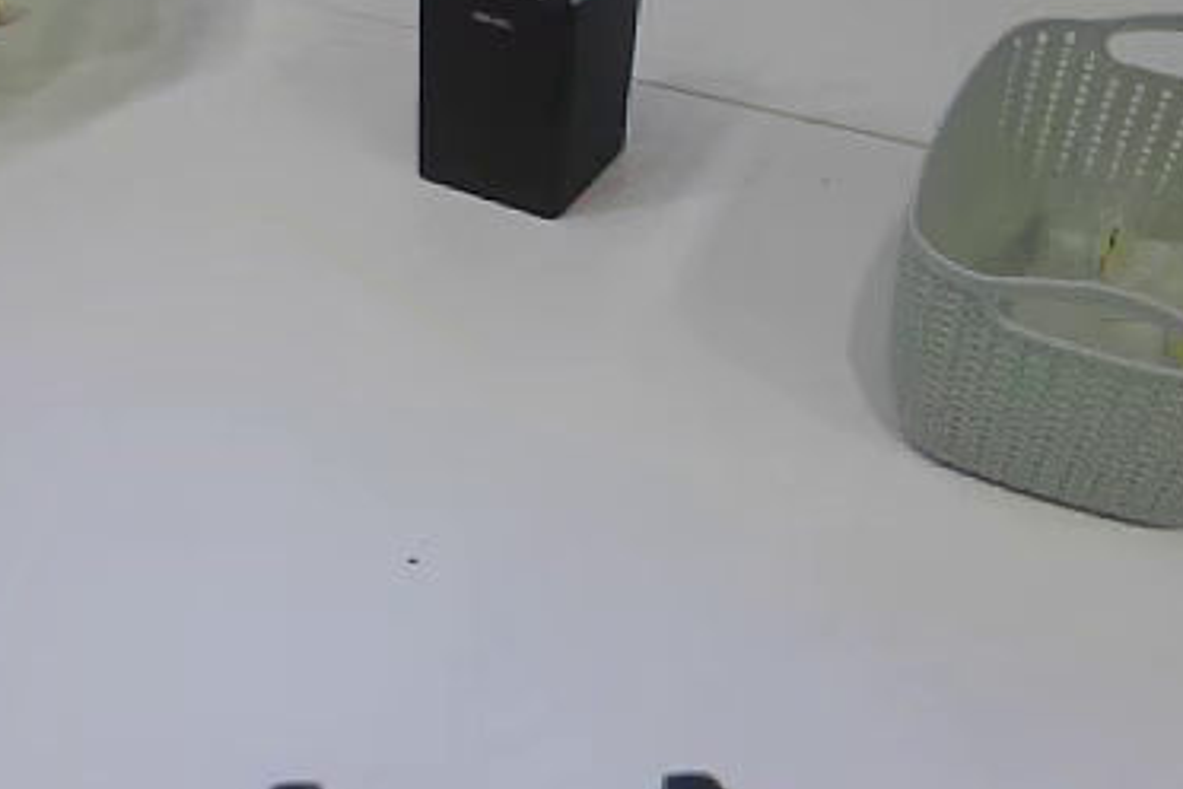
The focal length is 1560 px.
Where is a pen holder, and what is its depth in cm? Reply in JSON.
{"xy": [523, 74], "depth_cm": 65.3}
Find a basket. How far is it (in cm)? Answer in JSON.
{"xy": [1095, 386], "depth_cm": 51.4}
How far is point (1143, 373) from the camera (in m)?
0.50
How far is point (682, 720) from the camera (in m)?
0.49
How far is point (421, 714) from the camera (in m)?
0.49
